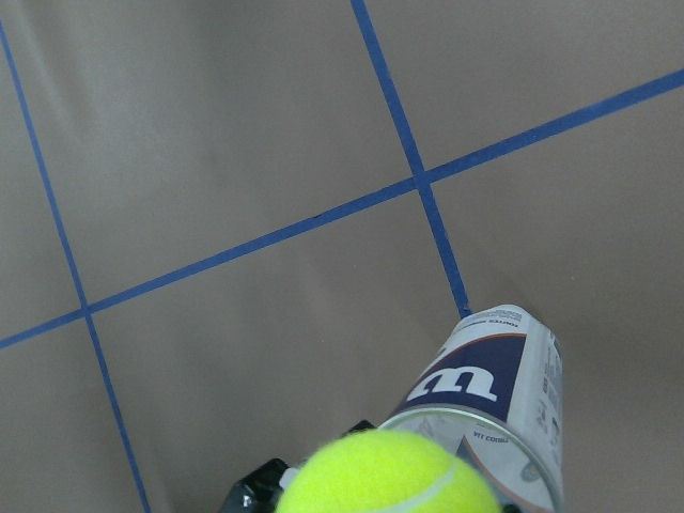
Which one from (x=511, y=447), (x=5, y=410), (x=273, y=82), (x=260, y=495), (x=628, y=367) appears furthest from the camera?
(x=5, y=410)

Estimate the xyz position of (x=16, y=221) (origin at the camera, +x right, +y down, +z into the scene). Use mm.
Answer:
(-378, -38, 570)

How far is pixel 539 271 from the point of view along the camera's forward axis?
0.350m

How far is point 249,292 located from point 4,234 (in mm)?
345

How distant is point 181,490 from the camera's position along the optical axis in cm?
51.3

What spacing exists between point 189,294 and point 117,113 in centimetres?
19.6

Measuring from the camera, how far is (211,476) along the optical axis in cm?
49.5

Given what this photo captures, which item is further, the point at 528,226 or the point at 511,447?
the point at 528,226

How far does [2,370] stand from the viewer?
613mm

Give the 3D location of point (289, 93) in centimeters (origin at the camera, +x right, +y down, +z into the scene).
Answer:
(-4.5, -13.5, 41.3)

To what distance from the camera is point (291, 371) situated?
0.443m

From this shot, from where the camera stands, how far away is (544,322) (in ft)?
1.153

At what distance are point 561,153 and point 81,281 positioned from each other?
1.604 ft

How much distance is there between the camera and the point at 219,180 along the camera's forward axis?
0.452m

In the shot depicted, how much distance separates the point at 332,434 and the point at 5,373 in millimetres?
447

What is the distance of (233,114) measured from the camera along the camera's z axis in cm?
43.7

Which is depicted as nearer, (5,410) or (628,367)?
(628,367)

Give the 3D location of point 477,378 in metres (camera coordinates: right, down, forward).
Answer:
(0.059, 0.054, 0.216)

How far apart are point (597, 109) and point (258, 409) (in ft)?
1.220

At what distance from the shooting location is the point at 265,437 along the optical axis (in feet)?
1.516

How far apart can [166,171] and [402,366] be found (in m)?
0.287

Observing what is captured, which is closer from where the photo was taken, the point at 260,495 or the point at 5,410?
the point at 260,495

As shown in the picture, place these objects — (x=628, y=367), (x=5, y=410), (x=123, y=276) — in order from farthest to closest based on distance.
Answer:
(x=5, y=410) → (x=123, y=276) → (x=628, y=367)
